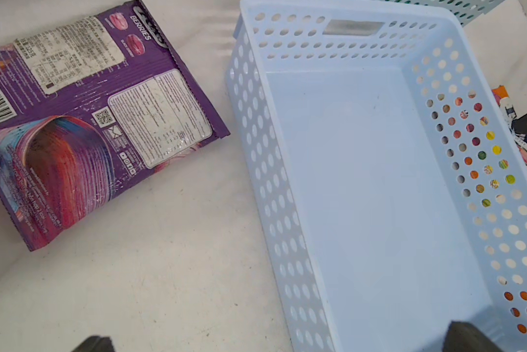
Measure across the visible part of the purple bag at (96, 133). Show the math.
Actual size ≈ 12.3 cm
Endpoints: (37, 34), (128, 188)
Apparent size = √((128 − 37)² + (188 − 34)²) = 179 px
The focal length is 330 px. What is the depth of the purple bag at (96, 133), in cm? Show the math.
Depth = focal length × actual size / apparent size = 330 × 12.3 / 179 = 22.7 cm
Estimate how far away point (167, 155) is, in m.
0.244
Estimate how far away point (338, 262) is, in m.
0.293
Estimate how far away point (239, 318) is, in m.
0.246
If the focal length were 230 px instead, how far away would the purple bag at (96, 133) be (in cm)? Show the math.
Depth = focal length × actual size / apparent size = 230 × 12.3 / 179 = 15.8 cm
